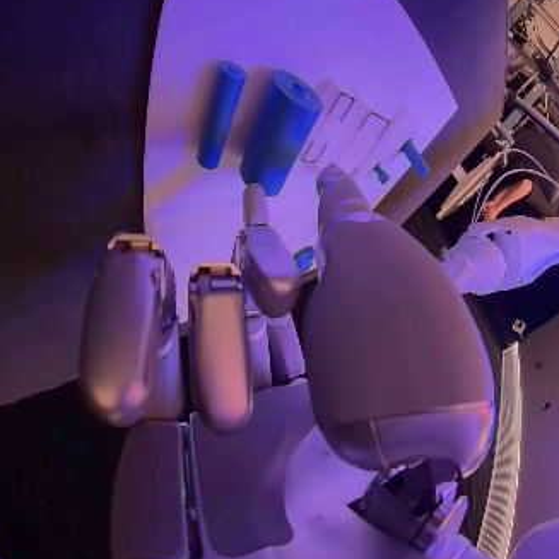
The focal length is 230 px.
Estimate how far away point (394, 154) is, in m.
0.281
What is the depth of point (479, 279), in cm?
35.0
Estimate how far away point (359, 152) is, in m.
0.206
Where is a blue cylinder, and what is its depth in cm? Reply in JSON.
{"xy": [291, 108], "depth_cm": 10.8}
